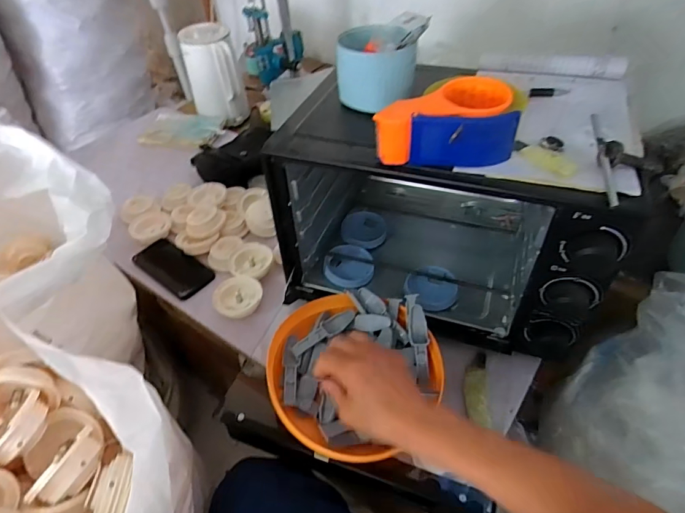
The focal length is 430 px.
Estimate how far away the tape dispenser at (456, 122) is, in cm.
49.9
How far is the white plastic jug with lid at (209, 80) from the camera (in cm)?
116.7
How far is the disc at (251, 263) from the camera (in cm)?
77.7
